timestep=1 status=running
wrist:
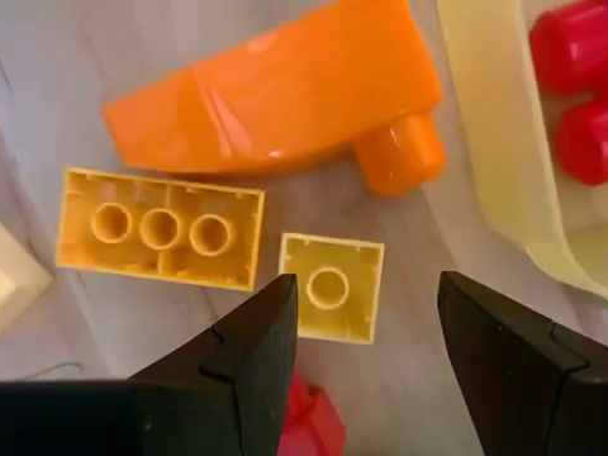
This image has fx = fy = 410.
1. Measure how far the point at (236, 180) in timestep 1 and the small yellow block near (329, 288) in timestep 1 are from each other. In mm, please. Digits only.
50
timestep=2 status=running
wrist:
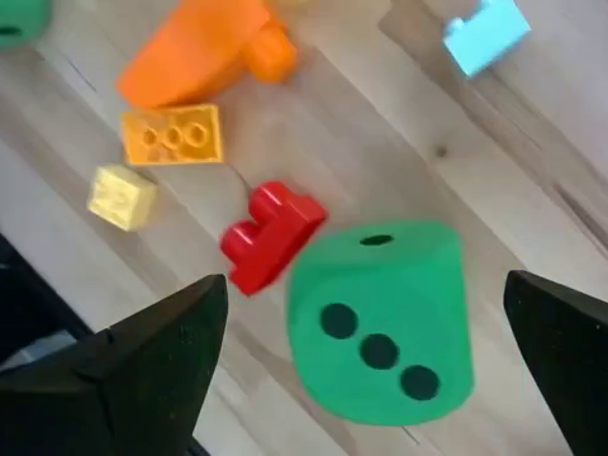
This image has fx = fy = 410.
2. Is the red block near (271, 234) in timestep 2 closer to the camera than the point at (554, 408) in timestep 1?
No.
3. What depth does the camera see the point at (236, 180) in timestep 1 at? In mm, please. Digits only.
149
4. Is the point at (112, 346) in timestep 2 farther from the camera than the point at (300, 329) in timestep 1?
No.
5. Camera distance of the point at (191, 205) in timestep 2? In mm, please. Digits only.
281
